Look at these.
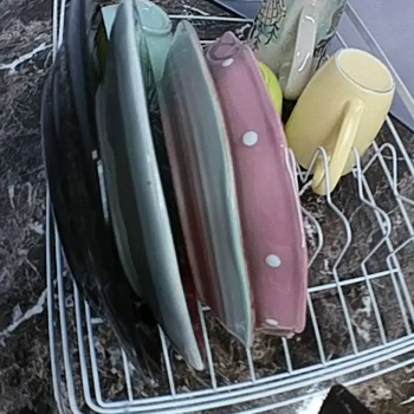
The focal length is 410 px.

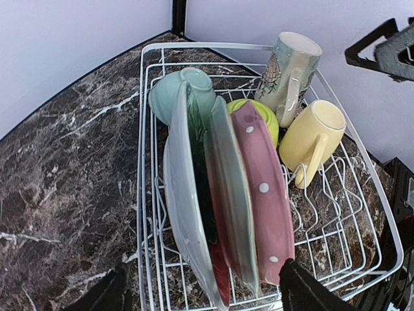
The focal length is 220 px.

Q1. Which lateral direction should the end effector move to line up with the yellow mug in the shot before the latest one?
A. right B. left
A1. A

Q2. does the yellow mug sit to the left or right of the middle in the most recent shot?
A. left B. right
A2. B

